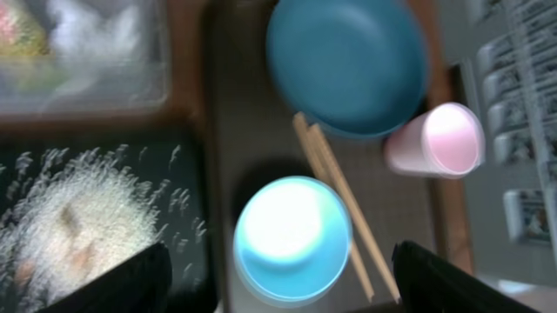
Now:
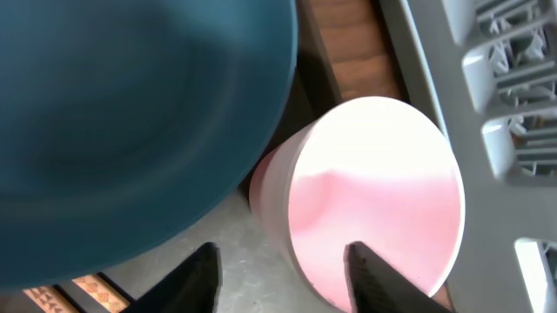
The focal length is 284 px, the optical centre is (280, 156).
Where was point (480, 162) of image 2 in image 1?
[494, 154]
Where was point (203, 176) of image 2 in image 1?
[382, 125]
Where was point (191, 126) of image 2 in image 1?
[372, 109]
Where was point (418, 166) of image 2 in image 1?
[465, 134]
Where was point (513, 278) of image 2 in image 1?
[503, 213]
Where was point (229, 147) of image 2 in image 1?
[392, 117]
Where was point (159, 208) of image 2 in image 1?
[368, 130]
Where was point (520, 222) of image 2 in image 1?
[508, 182]
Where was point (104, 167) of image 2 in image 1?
[340, 116]
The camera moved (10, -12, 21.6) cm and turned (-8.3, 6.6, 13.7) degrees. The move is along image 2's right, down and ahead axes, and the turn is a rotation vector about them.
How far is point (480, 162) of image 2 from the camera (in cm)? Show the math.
Same point in image 1: (494, 154)
Lens distortion: small
With the camera's turn undone = (494, 154) rotated by (8.3, -6.6, -13.7) degrees = (440, 70)
Disparity in y = 70 − 162 = -92 px
Pixels from centre = 70 − 156 = -86 px
Depth = (focal length × move down − pixels from centre × move ahead) / disparity = (284 × (-12) − (-86) × 21.6) / (-92) = (-3408 − (-1857.6)) / (-92) = -1550.4 / (-92) = 16.9 cm
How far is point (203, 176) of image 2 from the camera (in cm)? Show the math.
Same point in image 1: (382, 125)
Lens distortion: small
With the camera's turn undone = (382, 125) rotated by (8.3, -6.6, -13.7) degrees = (334, 65)
Disparity in x = 334 − 203 = 131 px
Pixels from centre = 334 − 280 = 54 px
Depth = (focal length × move right − pixels from centre × move ahead) / disparity = (284 × 10 − 54 × 21.6) / 131 = (2840 − 1166.4) / 131 = 1673.6 / 131 = 12.8 cm
